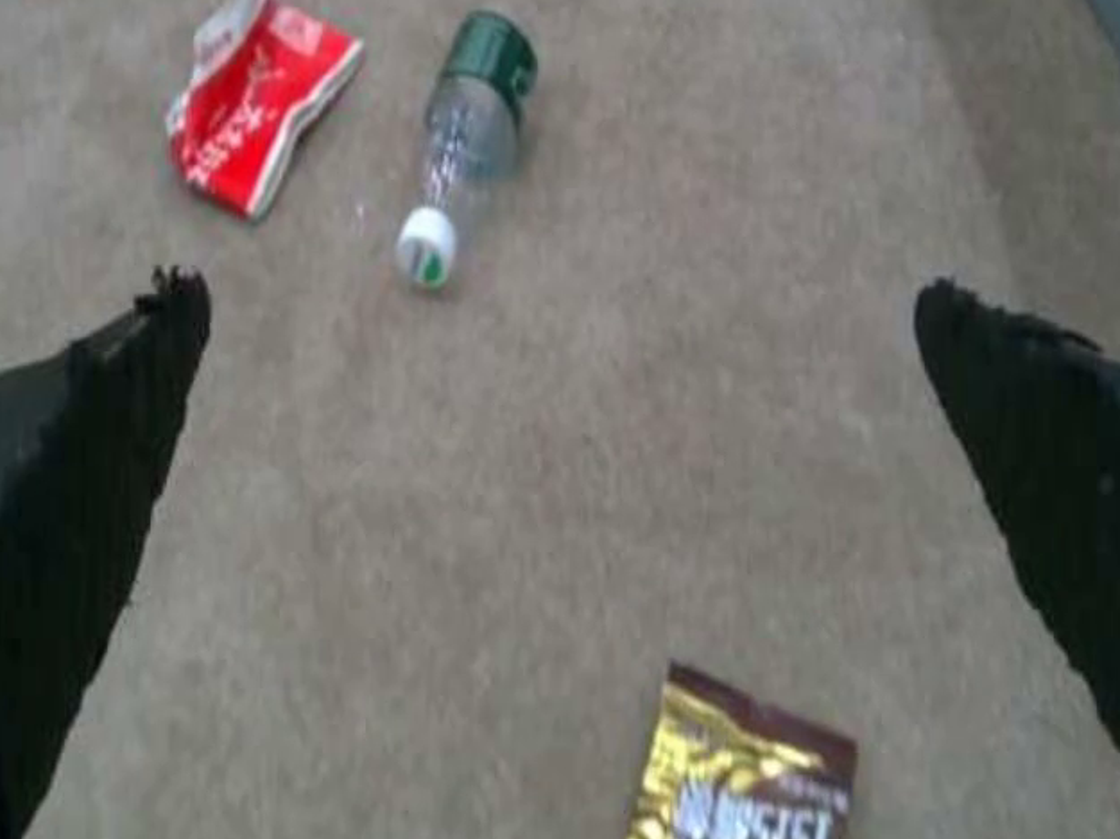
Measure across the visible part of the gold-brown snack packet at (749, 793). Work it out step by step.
Real size ≈ 7.5 cm
Edge pixels: (645, 768), (847, 818)
Size in the image = √((847 − 645)² + (818 − 768)²) = 208 px
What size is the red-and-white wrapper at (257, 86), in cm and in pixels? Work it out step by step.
Real size ≈ 14.9 cm
Edge pixels: (200, 192), (298, 11)
Size in the image = √((298 − 200)² + (192 − 11)²) = 206 px
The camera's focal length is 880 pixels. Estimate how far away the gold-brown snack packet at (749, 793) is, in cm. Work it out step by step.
Depth = focal length × real size / size in the image = 880 × 7.5 / 208 = 31.7 cm
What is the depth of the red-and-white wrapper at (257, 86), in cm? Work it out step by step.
Depth = focal length × real size / size in the image = 880 × 14.9 / 206 = 63.7 cm
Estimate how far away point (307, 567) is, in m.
0.411
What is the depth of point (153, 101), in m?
0.648
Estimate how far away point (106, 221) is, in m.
0.568
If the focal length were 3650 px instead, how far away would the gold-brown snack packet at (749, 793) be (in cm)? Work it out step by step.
Depth = focal length × real size / size in the image = 3650 × 7.5 / 208 = 131.6 cm
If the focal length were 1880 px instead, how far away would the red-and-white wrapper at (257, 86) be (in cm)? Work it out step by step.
Depth = focal length × real size / size in the image = 1880 × 14.9 / 206 = 136.0 cm
